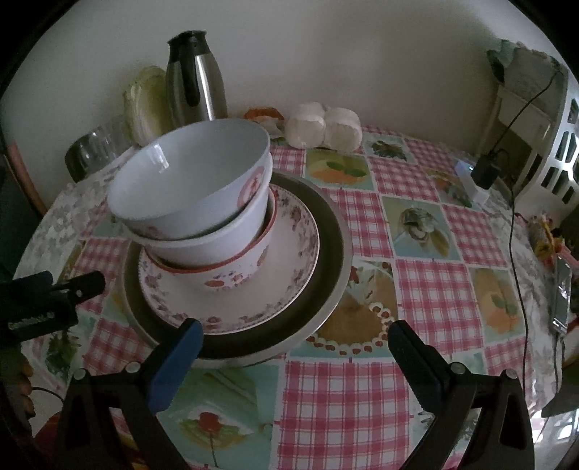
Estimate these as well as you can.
distance from the dark metal plate located at <326, 231> to the spot at <149, 340> in cm? Just the number.
18.1
Tell me the distance between the camera and the floral plate located at <289, 260>. (in cm) Just the number.
21.1
Which is further off, the top white bowl located at <188, 180> or the dark metal plate located at <326, 231>?
dark metal plate
In this picture, how far from the camera is the spot at <403, 122> in cm? Just the number.
49.4
